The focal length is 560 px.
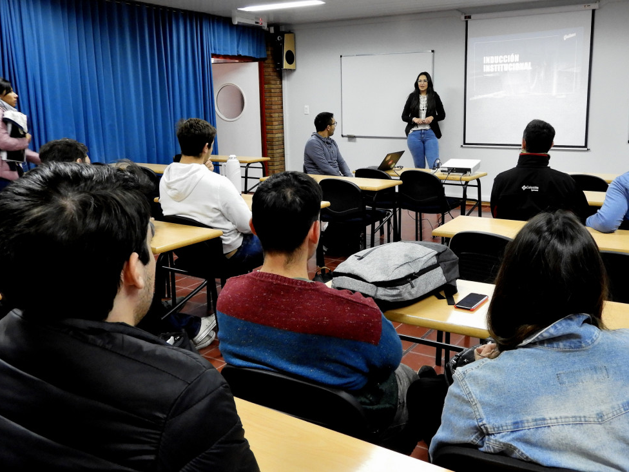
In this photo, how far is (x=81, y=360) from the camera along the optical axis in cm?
77

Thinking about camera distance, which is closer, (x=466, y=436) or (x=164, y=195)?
(x=466, y=436)

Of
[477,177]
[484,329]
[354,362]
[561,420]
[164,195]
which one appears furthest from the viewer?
[477,177]

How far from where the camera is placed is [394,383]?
165 cm

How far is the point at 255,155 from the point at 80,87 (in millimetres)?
3291

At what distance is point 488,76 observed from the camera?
7516 mm

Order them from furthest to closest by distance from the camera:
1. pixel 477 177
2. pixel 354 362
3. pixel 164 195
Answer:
pixel 477 177 > pixel 164 195 > pixel 354 362

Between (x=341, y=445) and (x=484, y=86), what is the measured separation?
7214 mm

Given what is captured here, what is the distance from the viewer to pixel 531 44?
7.13m

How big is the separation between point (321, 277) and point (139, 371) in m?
1.67

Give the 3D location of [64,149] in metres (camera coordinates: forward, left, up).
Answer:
(3.44, 1.54, 0.53)

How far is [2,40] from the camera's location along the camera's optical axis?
575 centimetres

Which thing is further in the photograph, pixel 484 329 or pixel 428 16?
pixel 428 16

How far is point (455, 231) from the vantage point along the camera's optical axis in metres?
3.09

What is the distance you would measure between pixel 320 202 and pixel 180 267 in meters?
2.07

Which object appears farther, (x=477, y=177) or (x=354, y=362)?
(x=477, y=177)

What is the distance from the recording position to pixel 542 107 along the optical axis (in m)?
7.24

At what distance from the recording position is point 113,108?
272 inches

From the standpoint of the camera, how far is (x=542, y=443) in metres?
1.00

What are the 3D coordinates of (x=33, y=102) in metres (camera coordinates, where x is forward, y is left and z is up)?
(6.07, 3.04, 1.45)

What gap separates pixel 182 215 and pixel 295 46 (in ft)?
21.0

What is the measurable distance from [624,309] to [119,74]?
6.52 meters

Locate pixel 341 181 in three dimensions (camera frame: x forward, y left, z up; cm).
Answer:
(469, -22, 46)
